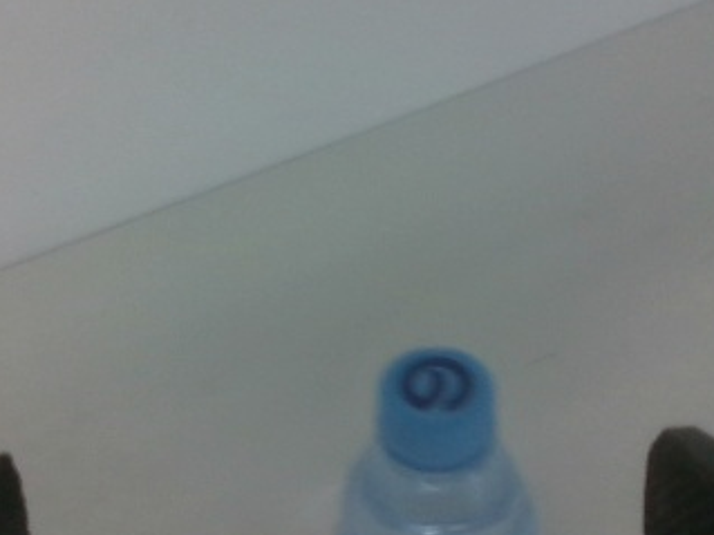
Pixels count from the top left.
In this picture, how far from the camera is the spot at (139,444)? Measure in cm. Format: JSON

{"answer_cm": 44.9}

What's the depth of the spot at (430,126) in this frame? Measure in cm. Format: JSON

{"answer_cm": 61.2}

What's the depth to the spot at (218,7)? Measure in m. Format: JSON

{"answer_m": 0.516}

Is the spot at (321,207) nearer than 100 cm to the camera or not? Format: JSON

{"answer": true}

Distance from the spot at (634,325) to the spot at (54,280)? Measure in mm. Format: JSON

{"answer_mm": 296}

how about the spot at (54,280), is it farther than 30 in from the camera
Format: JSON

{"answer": false}

